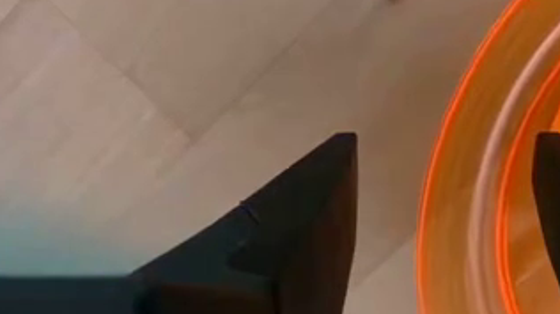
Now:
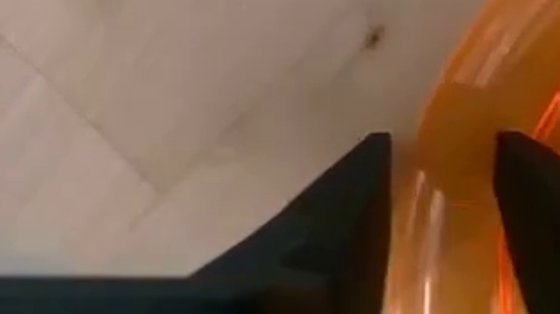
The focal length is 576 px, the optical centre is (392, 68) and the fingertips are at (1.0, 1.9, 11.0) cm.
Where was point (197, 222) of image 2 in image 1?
[225, 169]
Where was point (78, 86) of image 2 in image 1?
[111, 37]
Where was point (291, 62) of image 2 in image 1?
[317, 15]
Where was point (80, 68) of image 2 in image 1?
[113, 20]
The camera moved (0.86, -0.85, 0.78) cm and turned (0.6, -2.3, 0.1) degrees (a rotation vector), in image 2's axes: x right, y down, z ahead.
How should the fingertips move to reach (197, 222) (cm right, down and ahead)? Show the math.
In image 1: (225, 169)
Lens distortion: small
With the camera's turn undone = (225, 169) rotated by (-0.6, 2.3, -0.1) degrees = (250, 174)
Parallax in x = 250 - 197 = 53 px
Pixels from centre = 250 - 392 = -142 px
Depth = (focal length × move right - pixels from centre × move ahead) / parallax = (576 × 0.86 - (-142) × 0.78) / 53 = (495.36 - (-110.76)) / 53 = 606.12 / 53 = 11.4 cm
Right of the camera = (x - centre x) × depth / focal length = (197 - 392) × 11.4 / 576 = -3.9 cm
Down from the camera = (y - centre y) × depth / focal length = (222 - 68) × 11.4 / 576 = 3.0 cm
Offset = (right, down, depth) - fingertips = (-3.9, 3.0, 11.4) - (1.0, 1.9, 11.0) = (-4.9, 1.1, 0.4) cm
Between the fingers? maybe
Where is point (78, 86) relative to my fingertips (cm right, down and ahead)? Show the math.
In image 1: (111, 37)
Lens distortion: small
With the camera's turn undone = (111, 37) rotated by (-0.6, 2.3, -0.1) degrees = (139, 44)
Parallax in x = 139 - 78 = 61 px
Pixels from centre = 139 - 392 = -253 px
Depth = (focal length × move right - pixels from centre × move ahead) / parallax = (576 × 0.86 - (-253) × 0.78) / 61 = (495.36 - (-197.34)) / 61 = 692.7 / 61 = 11.4 cm
Right of the camera = (x - centre x) × depth / focal length = (78 - 392) × 11.4 / 576 = -6.2 cm
Down from the camera = (y - centre y) × depth / focal length = (86 - 68) × 11.4 / 576 = 0.4 cm
Offset = (right, down, depth) - fingertips = (-6.2, 0.4, 11.4) - (1.0, 1.9, 11.0) = (-7.2, -1.5, 0.4) cm
Between the fingers? no
